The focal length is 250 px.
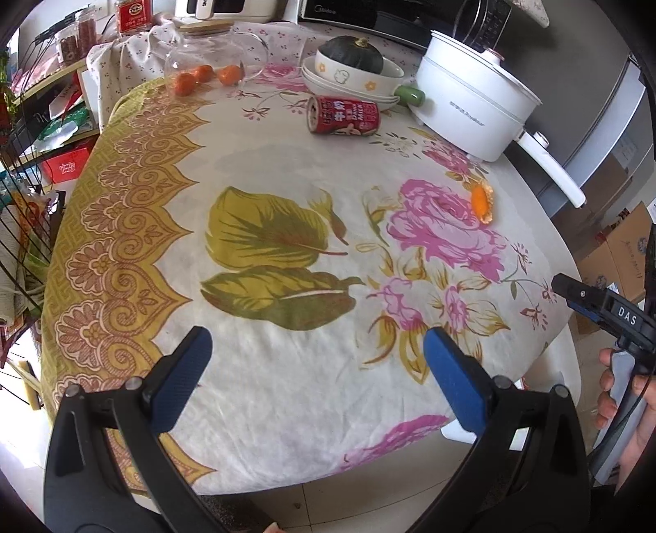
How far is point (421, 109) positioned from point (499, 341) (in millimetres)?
370

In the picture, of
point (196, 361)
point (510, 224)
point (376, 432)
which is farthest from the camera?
point (510, 224)

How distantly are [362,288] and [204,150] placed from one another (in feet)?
0.726

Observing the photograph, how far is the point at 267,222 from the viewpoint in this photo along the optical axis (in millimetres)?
210

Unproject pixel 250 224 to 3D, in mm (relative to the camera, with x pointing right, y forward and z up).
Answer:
(-56, 205, 28)

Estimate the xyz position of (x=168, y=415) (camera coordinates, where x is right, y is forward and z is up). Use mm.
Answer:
(-50, 62, -53)

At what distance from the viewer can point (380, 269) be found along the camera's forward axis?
208 mm

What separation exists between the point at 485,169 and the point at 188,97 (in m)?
0.518

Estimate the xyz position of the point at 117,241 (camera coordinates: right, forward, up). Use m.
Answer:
(-0.175, 0.169, 0.015)

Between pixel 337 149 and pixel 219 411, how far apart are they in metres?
0.289

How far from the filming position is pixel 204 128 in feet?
0.866

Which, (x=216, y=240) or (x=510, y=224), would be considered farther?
(x=510, y=224)

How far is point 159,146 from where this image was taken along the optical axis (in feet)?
0.775

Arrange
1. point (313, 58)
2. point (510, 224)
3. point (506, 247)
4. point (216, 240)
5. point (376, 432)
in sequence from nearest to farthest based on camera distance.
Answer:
1. point (376, 432)
2. point (216, 240)
3. point (506, 247)
4. point (510, 224)
5. point (313, 58)

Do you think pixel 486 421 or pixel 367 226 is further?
pixel 367 226

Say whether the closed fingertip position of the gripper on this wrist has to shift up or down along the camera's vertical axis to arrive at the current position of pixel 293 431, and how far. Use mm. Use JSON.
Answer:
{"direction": "down", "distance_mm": 75}

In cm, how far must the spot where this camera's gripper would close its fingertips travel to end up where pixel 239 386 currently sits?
6.9

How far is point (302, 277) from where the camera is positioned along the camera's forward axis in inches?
7.50

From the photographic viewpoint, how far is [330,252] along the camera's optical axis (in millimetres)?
207

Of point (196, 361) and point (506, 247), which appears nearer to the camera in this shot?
point (196, 361)

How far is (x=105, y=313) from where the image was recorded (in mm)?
139

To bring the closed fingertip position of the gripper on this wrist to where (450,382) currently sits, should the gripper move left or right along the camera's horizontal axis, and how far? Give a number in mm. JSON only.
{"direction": "right", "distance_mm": 51}

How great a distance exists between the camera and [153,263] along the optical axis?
169mm

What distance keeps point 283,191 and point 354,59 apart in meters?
0.247

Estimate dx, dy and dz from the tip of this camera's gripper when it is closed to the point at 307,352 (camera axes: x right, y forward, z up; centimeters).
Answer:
(-0.6, 3.2, -2.9)

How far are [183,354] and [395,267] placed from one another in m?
0.179

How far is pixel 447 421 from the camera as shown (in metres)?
0.155
